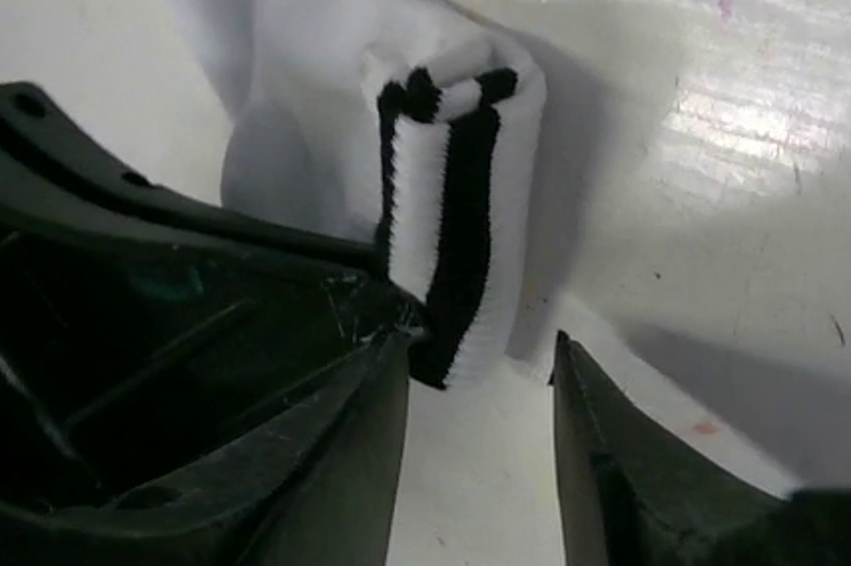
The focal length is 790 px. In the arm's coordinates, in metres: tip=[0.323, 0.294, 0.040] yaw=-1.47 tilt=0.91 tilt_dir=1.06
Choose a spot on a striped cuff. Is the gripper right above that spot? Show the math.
Striped cuff: at (451, 214)
Spot straight below the gripper: (570, 313)
Error right in the image ≈ -0.005 m
Error up in the image ≈ 0.028 m
Image right, in the arm's axes = (cos(yaw), sin(yaw)) = (cos(-1.47), sin(-1.47)) = (0.101, -0.995)
Image up, in the arm's axes = (-sin(yaw), cos(yaw)) = (0.995, 0.101)
Move = error right × image right + error up × image up = -0.005 × (0.101, -0.995) + 0.028 × (0.995, 0.101) = (0.027, 0.008) m
New position = tip + move = (0.323, 0.294) + (0.027, 0.008) = (0.350, 0.302) m
Distance to move = √(0.027² + 0.008²) = 0.028 m
Lined up (within 0.02 m)? 0.028 ≥ 0.02, so no
